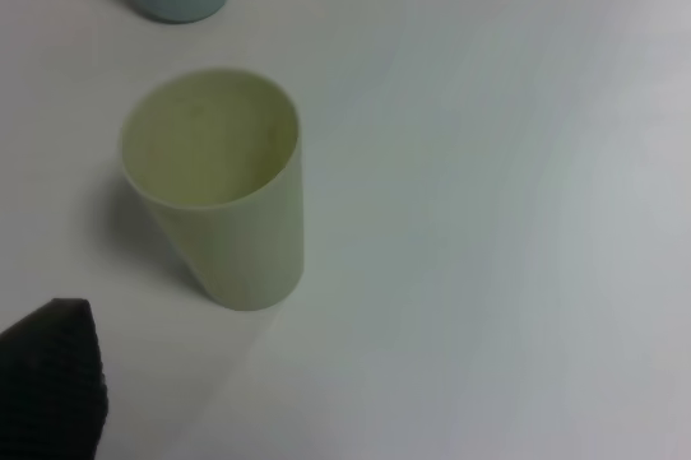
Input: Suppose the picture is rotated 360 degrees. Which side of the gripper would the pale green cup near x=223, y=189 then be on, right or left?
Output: left
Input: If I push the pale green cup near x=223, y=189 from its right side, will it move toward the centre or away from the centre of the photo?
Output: away from the centre
